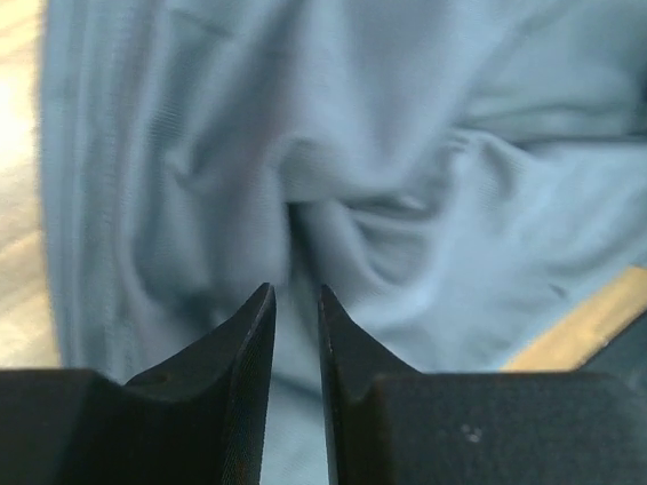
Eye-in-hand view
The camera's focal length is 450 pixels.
Operator: Work out how far the surface at 449,142 is from the camera's viewpoint. (in meters) Format: JSON
Robot: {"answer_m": 0.179}
Operator: Is the surface at 634,289 more distant from the camera than 0.1 m? Format: JSON
Robot: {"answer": true}
Operator: What's the depth of the surface at 285,41 in this frame? (in meters) Format: JSON
Robot: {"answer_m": 0.142}
Operator: Kindly provide the distance between the surface at 426,231 and the surface at 314,269. (in meters) Format: JSON
Robot: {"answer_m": 0.047}
Operator: The surface at 314,269 closer than 0.08 m to the lens? Format: JSON
Robot: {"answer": false}
Operator: Which is the closer of the two, the surface at 426,231 or the surface at 183,173? Format: JSON
Robot: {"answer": "surface at 183,173"}
Operator: Find the depth of the surface at 422,105. (in meters) Format: JSON
Robot: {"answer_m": 0.161}
